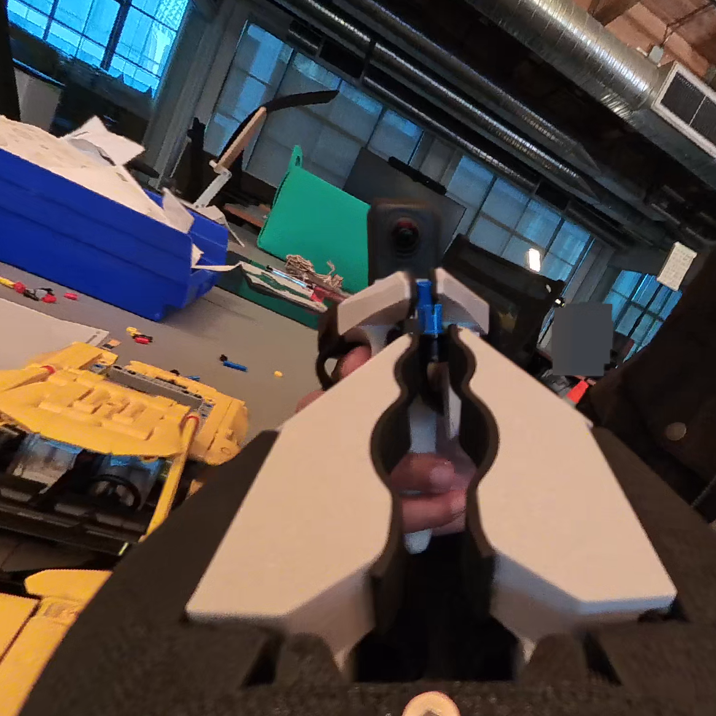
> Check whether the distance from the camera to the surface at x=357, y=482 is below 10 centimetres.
Yes.
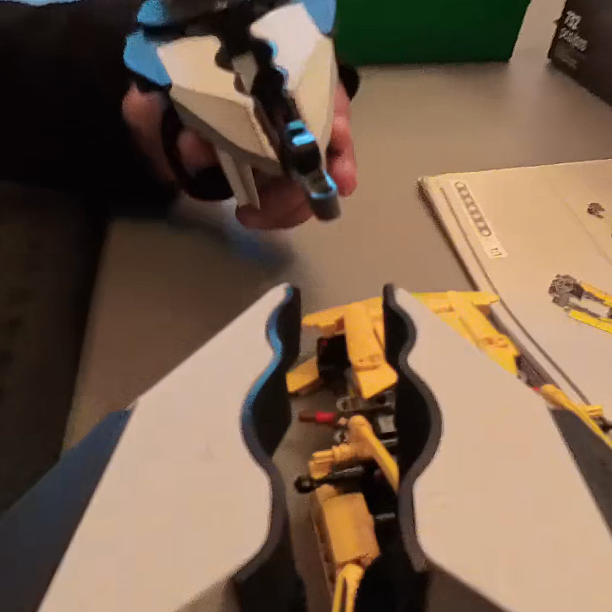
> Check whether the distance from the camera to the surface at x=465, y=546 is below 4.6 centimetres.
No.
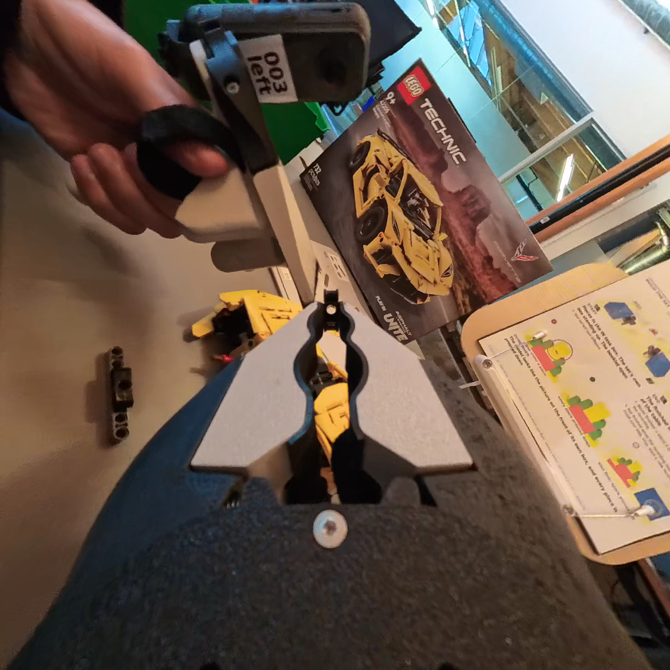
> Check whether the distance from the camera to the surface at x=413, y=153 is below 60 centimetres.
Yes.
